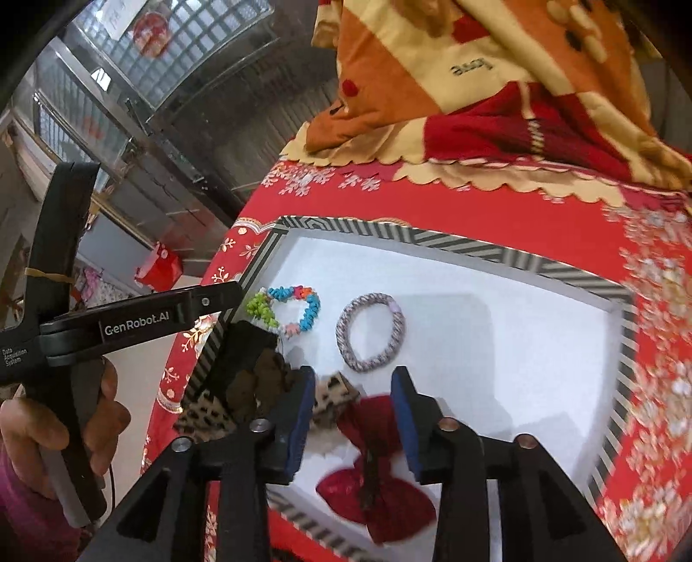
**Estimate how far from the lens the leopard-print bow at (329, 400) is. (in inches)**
About 6.5 in from the camera.

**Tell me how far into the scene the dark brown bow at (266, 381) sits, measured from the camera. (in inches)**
The camera is 6.9 in from the dark brown bow at (266, 381).

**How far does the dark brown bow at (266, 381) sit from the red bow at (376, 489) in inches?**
My estimate is 4.1 in.

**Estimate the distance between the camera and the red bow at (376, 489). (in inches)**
Depth: 5.6 in.

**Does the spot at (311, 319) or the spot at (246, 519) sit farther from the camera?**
I'd go with the spot at (311, 319).

